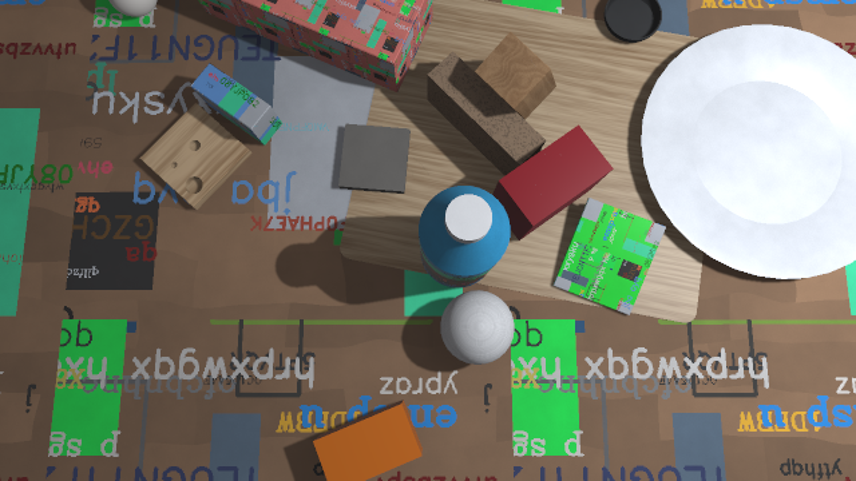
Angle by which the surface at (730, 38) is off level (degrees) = 10
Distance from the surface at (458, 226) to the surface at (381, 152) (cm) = 17.7
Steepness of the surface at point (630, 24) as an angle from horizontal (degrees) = 0
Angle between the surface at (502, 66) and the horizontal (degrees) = 22
